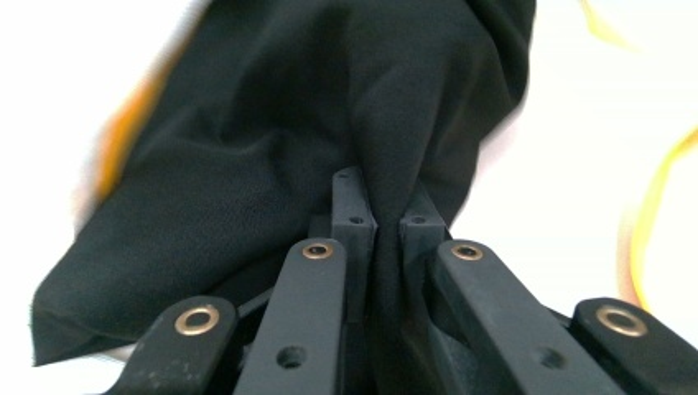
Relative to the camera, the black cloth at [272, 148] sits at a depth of 0.13 m.
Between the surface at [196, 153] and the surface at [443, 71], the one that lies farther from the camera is the surface at [196, 153].
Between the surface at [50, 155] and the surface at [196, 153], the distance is 0.08 m.
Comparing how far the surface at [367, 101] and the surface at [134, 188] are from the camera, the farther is the surface at [134, 188].
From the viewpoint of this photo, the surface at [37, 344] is 0.10 m away.
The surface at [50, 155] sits 0.15 m from the camera.
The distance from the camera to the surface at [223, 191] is 0.11 m.
